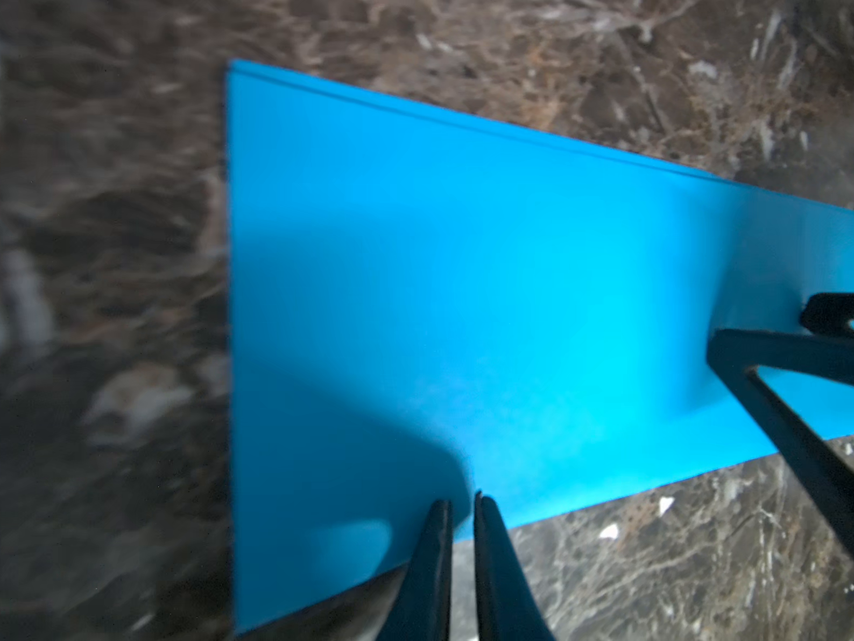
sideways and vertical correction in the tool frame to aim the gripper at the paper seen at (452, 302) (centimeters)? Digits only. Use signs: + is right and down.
-0.1, -4.6

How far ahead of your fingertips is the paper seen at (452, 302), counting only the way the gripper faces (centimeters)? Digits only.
2.3

